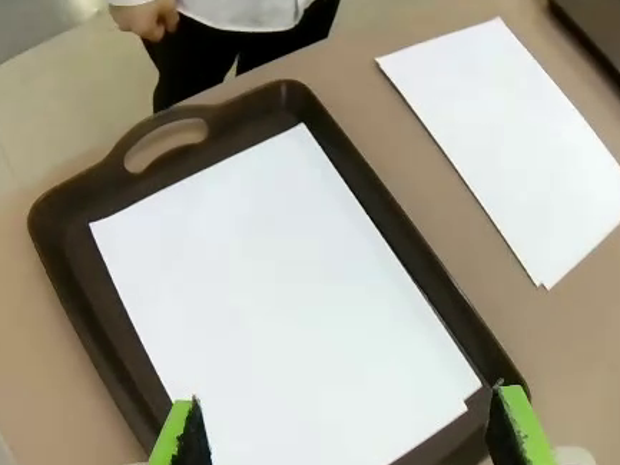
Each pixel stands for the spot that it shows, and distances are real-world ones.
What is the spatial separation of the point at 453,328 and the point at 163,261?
259mm

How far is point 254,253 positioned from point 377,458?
0.662 feet

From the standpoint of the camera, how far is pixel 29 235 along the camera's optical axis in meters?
0.412

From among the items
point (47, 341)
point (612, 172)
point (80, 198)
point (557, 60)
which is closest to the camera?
point (47, 341)

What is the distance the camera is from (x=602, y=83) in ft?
2.002

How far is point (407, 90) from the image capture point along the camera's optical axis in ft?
1.758

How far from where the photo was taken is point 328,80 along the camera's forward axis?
1.720 ft

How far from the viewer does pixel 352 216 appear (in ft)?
1.532

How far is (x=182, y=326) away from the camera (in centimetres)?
40.7

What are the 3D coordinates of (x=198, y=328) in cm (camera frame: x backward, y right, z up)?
(-40.9, -9.1, -7.7)

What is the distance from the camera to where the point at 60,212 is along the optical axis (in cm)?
41.3

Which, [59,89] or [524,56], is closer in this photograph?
[524,56]

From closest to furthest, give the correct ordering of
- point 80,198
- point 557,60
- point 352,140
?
point 80,198 → point 352,140 → point 557,60

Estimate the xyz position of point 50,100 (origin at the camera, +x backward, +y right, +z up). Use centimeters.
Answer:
(-135.5, -75.9, 39.3)

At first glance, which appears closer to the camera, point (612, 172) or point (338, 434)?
point (338, 434)

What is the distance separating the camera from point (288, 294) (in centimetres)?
43.2

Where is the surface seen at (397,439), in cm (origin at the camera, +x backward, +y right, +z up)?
(-40.1, 7.2, -17.3)

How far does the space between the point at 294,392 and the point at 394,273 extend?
138 millimetres

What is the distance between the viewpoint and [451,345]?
439 mm

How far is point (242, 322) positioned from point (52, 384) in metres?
0.168

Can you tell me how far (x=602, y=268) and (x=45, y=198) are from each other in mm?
556

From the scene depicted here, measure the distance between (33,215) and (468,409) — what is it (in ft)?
1.344

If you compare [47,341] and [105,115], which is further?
[105,115]
